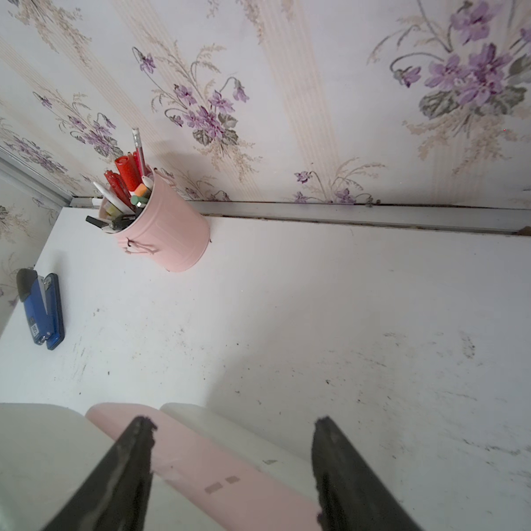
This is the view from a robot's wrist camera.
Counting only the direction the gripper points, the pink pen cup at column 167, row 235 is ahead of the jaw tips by 27.8 centimeters.
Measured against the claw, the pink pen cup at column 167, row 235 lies left.
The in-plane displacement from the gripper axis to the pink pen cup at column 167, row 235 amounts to 7.6 centimeters to the left and 4.5 centimeters down.
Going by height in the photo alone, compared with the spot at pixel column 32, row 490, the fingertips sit higher.
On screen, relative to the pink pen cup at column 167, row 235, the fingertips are lower.
